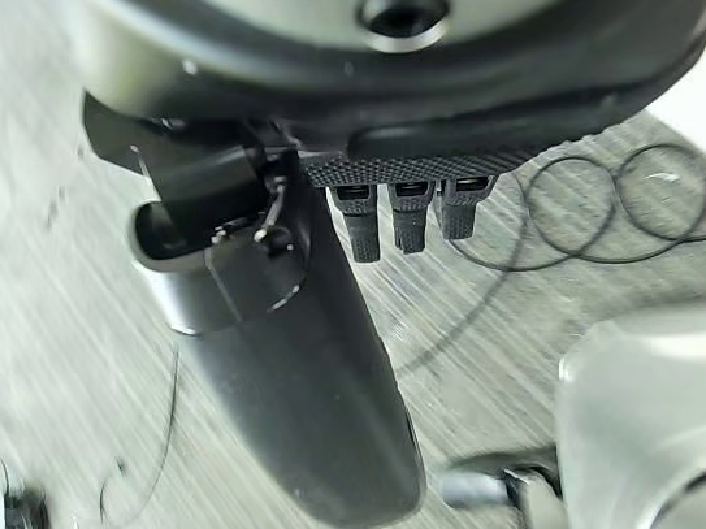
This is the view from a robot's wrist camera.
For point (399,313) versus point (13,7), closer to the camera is point (399,313).
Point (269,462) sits 0.087 m from the camera.
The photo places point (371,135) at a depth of 0.059 m.
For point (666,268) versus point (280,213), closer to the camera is point (280,213).
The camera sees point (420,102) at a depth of 0.052 m.
